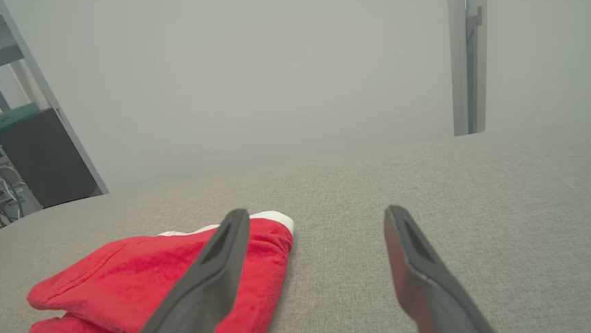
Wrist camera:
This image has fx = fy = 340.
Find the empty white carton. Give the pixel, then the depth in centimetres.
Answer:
This photo doesn't show any empty white carton.
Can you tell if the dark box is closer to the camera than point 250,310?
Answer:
No.
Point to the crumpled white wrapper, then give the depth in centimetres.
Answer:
I can't answer that: there isn't a crumpled white wrapper in the photo.
